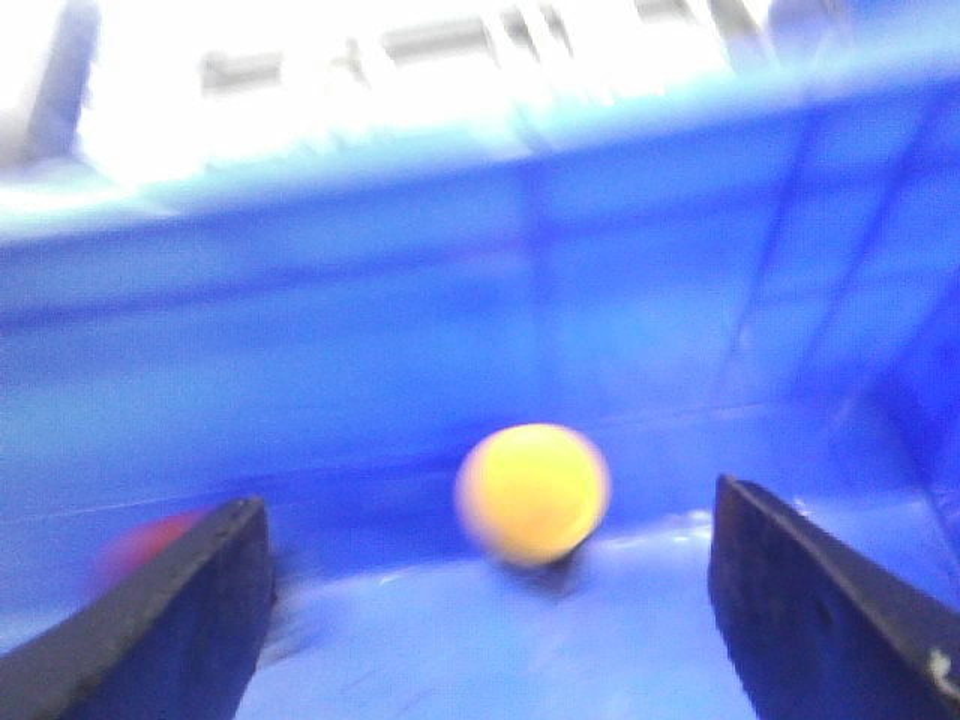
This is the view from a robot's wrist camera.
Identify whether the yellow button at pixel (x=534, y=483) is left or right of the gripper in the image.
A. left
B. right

B.

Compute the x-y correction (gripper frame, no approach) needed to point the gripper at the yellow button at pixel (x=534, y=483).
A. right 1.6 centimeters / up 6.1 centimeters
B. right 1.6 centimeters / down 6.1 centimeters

B.

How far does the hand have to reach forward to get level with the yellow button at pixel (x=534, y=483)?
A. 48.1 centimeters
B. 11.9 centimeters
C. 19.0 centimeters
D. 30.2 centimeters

B.

